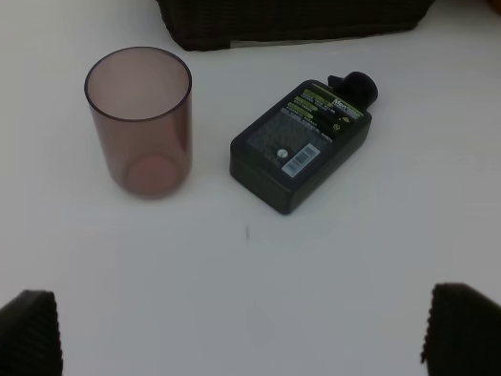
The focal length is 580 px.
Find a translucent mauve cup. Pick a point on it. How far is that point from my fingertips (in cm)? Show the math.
Where the fingertips would meet: pixel (241, 305), depth ~ 12.4 cm
Translucent mauve cup: pixel (140, 128), depth ~ 36.2 cm
Ahead = object depth - fingertip depth = 36.2 - 12.4 = 23.8 cm
Right of the fingertips ~ -5.7 cm
Down from the fingertips ~ -5.2 cm
Distance = sqrt(ahead**2 + right**2 + down**2) = sqrt(23.8**2 + (-5.7)**2 + (-5.2)**2) = 25.0 cm
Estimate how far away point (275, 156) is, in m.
0.424
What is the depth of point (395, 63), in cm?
54.6
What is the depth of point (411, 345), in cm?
37.7
